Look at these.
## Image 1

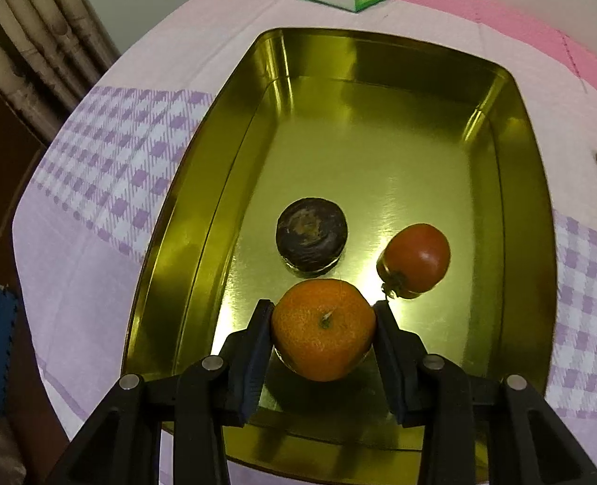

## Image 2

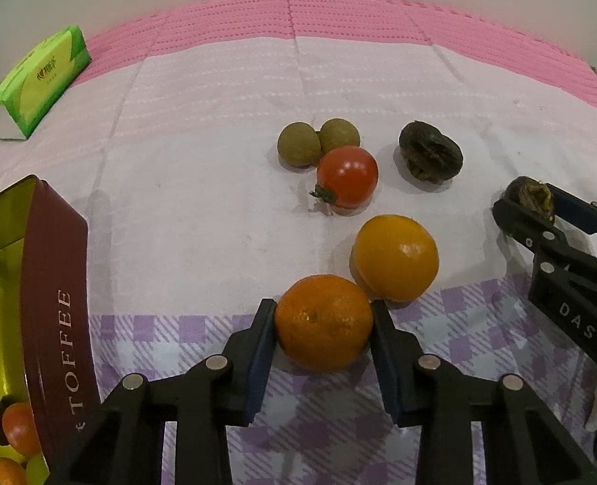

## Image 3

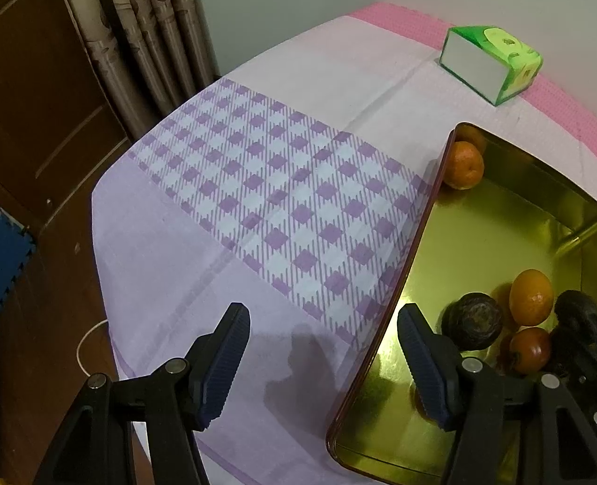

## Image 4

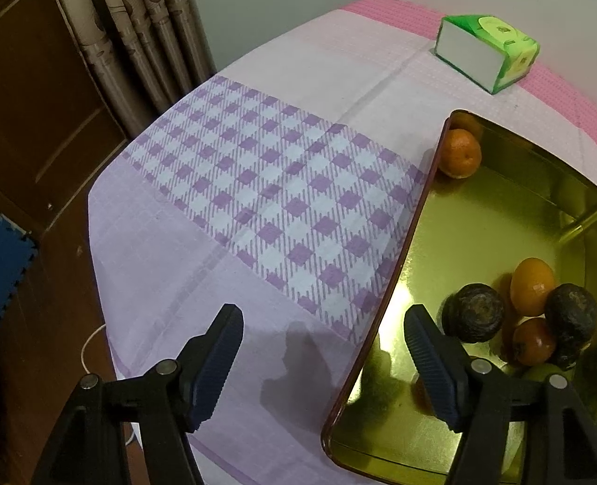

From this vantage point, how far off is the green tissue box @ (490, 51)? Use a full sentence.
The distance from the camera to the green tissue box @ (490, 51) is 8.4 in.
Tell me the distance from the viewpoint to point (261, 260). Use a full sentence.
Looking through the camera, point (261, 260) is about 7.4 in away.
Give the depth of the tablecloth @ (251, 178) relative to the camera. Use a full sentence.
Seen from the camera, the tablecloth @ (251, 178) lies at a depth of 8.5 in.
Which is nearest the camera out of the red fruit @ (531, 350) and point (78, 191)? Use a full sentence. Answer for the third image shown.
Between point (78, 191) and the red fruit @ (531, 350), the nearer to the camera turns out to be the red fruit @ (531, 350).
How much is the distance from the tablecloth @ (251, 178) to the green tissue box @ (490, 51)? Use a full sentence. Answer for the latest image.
The actual distance between the tablecloth @ (251, 178) and the green tissue box @ (490, 51) is close to 11.4 in.
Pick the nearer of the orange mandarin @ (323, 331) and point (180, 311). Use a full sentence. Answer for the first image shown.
Measured from the camera, the closer of the orange mandarin @ (323, 331) and point (180, 311) is the orange mandarin @ (323, 331).
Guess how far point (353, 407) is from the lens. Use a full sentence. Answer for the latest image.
The camera is separated from point (353, 407) by 5.7 in.
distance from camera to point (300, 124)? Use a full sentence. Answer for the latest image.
From where the picture was taken, point (300, 124) is about 9.3 in away.
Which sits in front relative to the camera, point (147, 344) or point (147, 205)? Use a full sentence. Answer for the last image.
Out of point (147, 344) and point (147, 205), closest to the camera is point (147, 344).
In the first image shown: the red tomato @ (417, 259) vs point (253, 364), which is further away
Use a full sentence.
Ranking the red tomato @ (417, 259) and point (253, 364) by depth, the farther comes out as the red tomato @ (417, 259).
